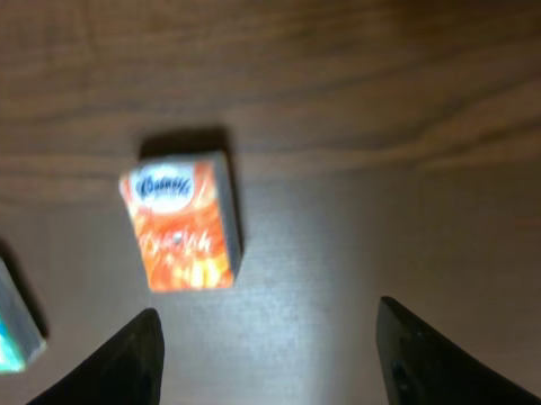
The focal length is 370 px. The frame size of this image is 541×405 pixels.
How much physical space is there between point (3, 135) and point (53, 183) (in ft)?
0.13

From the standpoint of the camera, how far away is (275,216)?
8.71 inches

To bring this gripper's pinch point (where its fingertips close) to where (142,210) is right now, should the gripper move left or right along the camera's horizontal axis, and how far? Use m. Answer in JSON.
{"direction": "left", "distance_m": 0.065}

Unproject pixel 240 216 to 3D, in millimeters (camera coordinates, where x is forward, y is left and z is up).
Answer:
(223, 18, -9)

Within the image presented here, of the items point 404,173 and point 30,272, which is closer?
point 404,173

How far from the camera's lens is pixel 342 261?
0.23m

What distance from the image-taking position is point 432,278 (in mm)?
230

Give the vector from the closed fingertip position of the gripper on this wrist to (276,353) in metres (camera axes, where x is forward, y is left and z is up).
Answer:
(0.162, -0.007, -0.072)

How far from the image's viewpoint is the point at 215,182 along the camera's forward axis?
189mm

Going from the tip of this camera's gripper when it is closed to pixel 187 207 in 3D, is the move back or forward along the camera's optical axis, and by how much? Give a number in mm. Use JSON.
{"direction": "forward", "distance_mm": 96}

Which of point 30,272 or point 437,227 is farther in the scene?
point 30,272

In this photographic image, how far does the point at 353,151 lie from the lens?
8.11 inches

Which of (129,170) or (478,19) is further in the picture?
(129,170)

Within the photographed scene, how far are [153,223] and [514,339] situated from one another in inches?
9.45

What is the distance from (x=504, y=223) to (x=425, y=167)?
6.0 centimetres

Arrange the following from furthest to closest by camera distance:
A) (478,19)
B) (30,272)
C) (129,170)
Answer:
(30,272) > (129,170) > (478,19)

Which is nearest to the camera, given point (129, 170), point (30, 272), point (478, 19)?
point (478, 19)

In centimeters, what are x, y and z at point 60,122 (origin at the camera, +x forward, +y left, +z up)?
(20.8, 12.3, 4.7)

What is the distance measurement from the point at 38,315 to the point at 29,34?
18.9 cm

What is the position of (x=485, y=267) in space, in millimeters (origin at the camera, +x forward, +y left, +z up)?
(226, -131, -40)

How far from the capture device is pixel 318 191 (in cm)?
21.5

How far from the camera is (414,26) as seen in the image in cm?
18.3

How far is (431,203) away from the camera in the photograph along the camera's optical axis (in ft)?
0.70

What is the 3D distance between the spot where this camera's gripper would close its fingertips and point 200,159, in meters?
0.12

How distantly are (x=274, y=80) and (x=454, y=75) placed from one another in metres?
0.09

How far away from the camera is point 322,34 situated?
18.6 centimetres

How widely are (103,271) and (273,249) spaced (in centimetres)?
11.6
